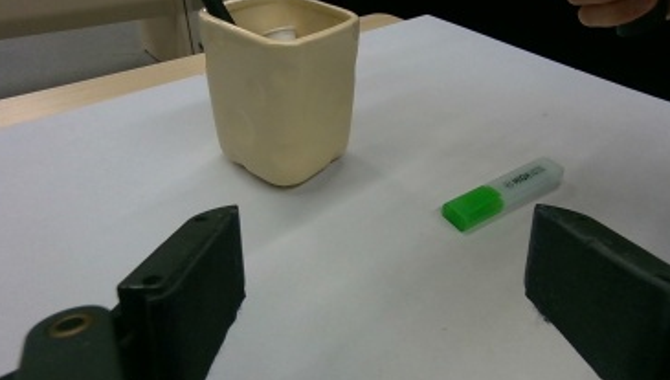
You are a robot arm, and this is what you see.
<question>What's the spatial distance between the point at (417, 68) and the cup at (279, 81)?</question>
<answer>29.7 cm</answer>
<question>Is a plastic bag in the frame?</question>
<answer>No</answer>
<question>What's the camera depth reading for the point at (485, 221)?</question>
<answer>29.2 cm</answer>
<question>What depth would a depth sensor at the camera report for the point at (134, 290)?</question>
<answer>6.7 cm</answer>
<question>Find a green highlighter and give the pixel.</question>
<answer>(502, 191)</answer>
